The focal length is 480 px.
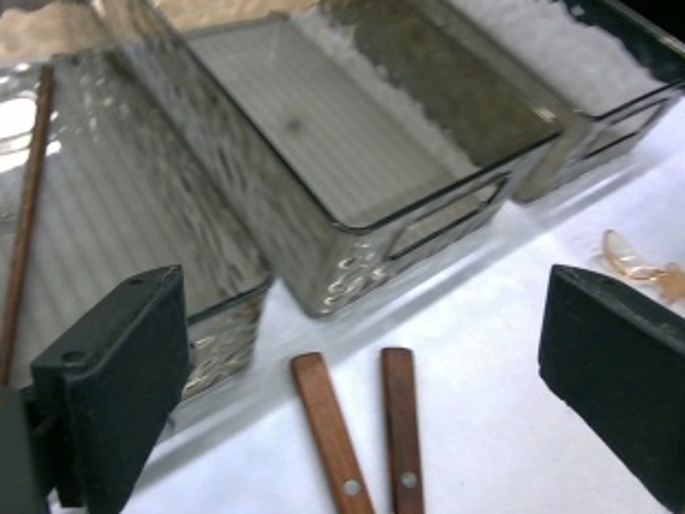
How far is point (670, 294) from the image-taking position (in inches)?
12.04

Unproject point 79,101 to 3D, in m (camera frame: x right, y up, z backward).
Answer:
(-0.166, 0.098, -0.292)

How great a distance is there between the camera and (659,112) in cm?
35.0

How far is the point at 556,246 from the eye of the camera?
316 millimetres

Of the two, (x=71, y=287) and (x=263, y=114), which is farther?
(x=263, y=114)

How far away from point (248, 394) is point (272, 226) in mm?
81

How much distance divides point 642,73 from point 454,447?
0.329m

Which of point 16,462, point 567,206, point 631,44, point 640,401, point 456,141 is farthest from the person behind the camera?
point 631,44

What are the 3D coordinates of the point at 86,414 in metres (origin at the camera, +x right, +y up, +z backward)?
(-0.034, -0.021, -0.061)

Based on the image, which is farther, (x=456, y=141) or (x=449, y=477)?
(x=456, y=141)

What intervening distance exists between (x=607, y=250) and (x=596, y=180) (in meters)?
0.070

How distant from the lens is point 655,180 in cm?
38.2

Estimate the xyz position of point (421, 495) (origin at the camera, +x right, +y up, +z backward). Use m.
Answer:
(0.033, -0.100, -0.199)

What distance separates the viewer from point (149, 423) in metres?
0.079

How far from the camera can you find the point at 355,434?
0.712ft

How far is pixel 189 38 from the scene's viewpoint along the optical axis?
0.355 meters

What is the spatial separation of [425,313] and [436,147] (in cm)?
13.0

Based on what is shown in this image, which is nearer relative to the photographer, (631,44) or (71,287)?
(71,287)

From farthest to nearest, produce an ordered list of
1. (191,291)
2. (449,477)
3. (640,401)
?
(191,291)
(449,477)
(640,401)

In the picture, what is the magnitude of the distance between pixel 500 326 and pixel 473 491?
3.58 inches

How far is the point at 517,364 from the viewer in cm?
25.7

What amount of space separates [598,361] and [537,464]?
0.173 metres

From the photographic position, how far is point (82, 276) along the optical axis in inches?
8.92
